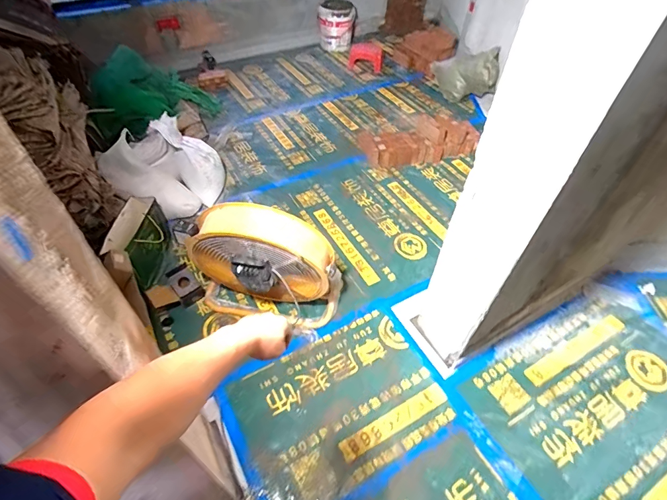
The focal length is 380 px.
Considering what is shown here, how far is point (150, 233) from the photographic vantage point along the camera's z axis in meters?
1.71

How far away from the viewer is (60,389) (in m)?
0.44

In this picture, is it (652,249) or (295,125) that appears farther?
(295,125)

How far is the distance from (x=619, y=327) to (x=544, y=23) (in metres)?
1.45

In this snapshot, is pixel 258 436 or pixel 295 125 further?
pixel 295 125

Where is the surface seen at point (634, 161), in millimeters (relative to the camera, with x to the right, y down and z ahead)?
(781, -229, 999)

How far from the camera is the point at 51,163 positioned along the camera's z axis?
1.41m

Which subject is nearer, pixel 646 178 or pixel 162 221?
pixel 646 178

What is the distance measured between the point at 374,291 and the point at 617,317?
1.06 metres

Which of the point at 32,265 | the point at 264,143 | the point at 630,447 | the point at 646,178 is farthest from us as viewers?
the point at 264,143

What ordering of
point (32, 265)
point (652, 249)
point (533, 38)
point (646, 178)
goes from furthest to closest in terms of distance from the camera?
point (652, 249) > point (646, 178) > point (533, 38) > point (32, 265)

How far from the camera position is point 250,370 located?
4.814 feet

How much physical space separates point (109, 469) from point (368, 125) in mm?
2738

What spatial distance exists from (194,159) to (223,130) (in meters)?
0.68

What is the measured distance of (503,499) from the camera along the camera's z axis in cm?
124.9

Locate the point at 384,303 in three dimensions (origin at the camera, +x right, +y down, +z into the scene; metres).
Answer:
(0.229, 0.241, 1.717)

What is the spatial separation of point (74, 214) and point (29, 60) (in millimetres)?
624

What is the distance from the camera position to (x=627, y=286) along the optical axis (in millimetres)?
1808

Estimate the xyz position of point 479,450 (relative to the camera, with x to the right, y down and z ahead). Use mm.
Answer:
(500, 688, 1317)

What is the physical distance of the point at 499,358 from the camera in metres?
1.54

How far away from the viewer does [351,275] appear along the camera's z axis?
182.0 cm

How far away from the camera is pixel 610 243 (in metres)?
1.52

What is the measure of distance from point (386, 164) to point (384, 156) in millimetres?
55
